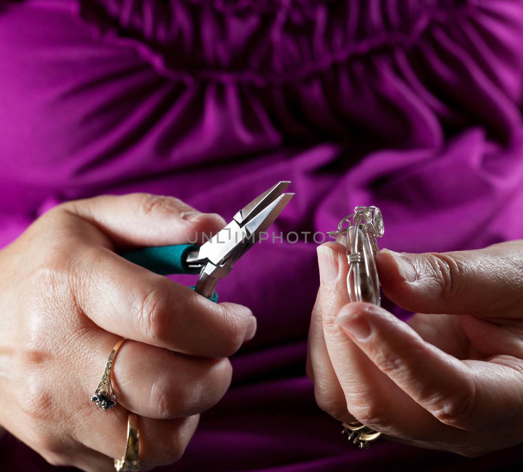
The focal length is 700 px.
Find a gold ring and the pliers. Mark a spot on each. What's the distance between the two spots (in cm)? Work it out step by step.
Gold ring: at (106, 384), depth ≈ 22.7 cm
Pliers: at (216, 245), depth ≈ 22.3 cm
Offset across the image ≈ 5.8 cm
Depth offset = 22.7 − 22.3 = 0.4 cm
Straight-line distance = √(offset across the image² + depth offset²) = √(5.8² + 0.4²) = 5.8 cm
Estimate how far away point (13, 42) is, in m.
0.29
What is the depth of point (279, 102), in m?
0.32
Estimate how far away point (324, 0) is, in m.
0.32
